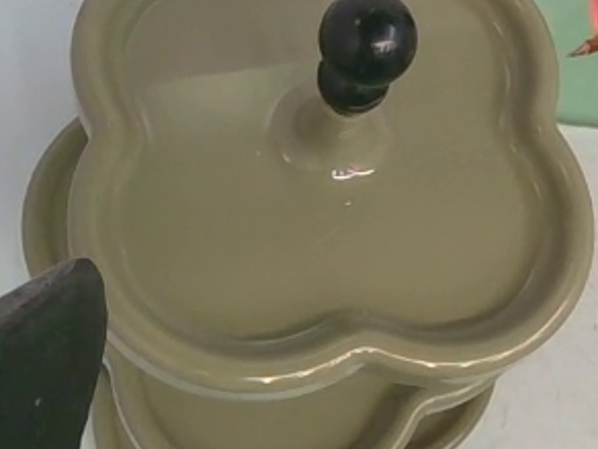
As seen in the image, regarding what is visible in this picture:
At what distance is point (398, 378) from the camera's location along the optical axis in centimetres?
28.6

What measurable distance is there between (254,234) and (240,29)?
0.268ft

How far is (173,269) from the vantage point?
291 mm

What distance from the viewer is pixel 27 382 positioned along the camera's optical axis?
118 mm

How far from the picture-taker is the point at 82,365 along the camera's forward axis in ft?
0.466

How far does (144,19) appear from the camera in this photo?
0.324 m

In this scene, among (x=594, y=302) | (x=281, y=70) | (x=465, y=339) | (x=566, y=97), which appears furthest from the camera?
(x=566, y=97)

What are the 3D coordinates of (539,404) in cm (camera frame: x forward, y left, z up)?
(55.3, -15.3, -11.3)

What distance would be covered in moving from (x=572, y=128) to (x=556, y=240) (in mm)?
330

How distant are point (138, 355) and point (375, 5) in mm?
128

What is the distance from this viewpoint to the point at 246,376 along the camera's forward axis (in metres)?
0.273

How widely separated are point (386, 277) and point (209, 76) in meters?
0.096

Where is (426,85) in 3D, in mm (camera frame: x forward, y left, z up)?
(328, -49, 53)

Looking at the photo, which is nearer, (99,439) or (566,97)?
(99,439)

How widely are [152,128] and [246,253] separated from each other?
5.5 cm

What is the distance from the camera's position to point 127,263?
28.7 centimetres

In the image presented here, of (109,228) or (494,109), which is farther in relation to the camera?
(494,109)

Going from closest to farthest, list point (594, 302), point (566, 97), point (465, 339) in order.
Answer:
point (465, 339) < point (594, 302) < point (566, 97)

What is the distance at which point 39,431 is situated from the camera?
0.123 metres

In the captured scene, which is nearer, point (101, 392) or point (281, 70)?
point (281, 70)

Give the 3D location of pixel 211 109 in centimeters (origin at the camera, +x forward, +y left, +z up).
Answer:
(31.4, 3.0, 4.1)

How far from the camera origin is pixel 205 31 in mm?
326

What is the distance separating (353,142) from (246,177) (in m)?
0.039
